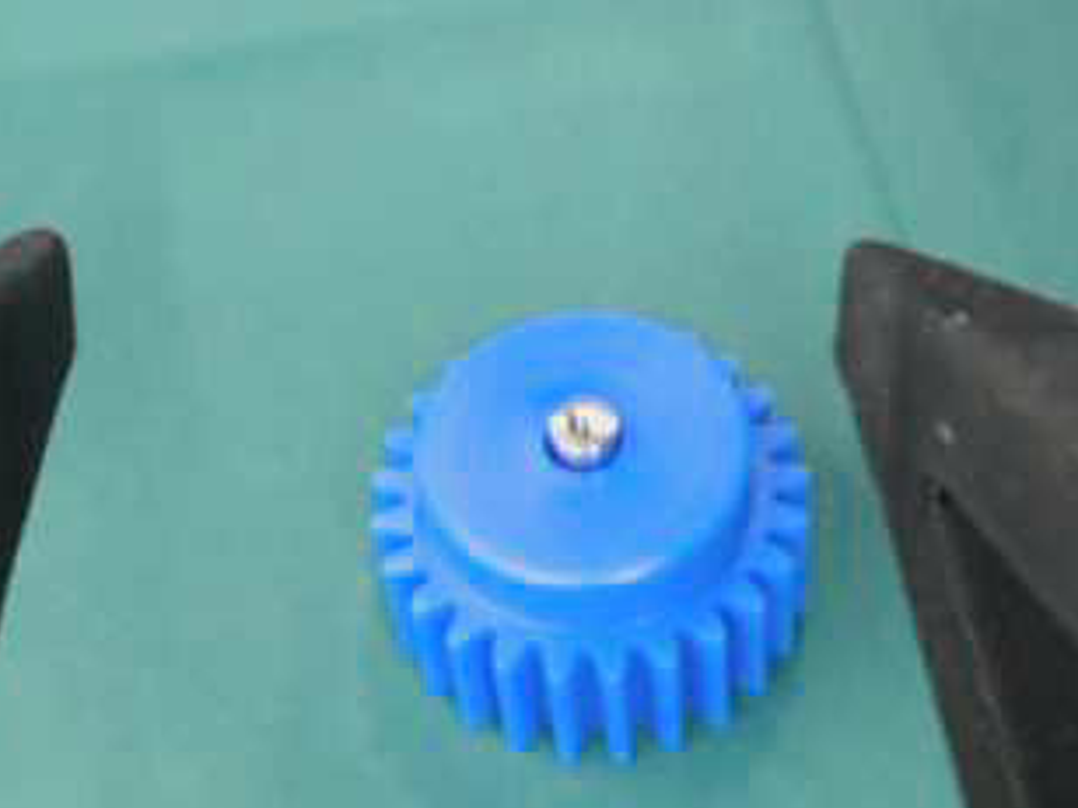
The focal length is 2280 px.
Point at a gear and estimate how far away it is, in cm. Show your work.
Position in the image: (589, 522)
Endpoints: (376, 538), (806, 538)
Size in pixels = 806 - 376 = 430 px
True size ≈ 7.6 cm
Distance = focal length × true size / size in pixels = 2280 × 7.6 / 430 = 40.3 cm
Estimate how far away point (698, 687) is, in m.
0.402
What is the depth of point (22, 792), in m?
0.415
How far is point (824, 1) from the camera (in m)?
0.528
